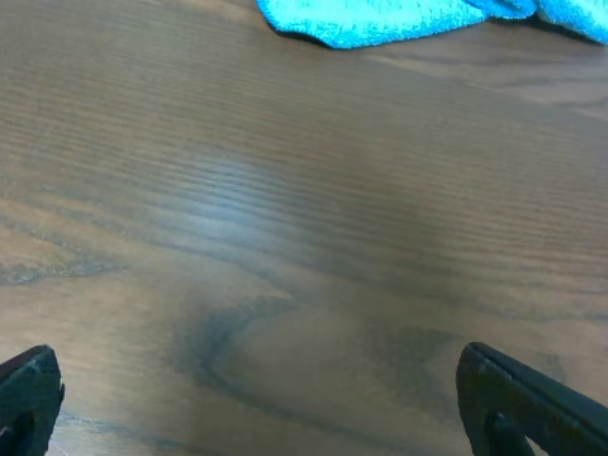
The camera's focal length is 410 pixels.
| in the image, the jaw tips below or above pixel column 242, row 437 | above |
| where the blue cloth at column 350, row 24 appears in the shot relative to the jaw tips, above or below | above |
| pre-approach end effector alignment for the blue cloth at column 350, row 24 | right by 6.3 cm and up by 8.0 cm |
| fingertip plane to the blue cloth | 22.7 cm |
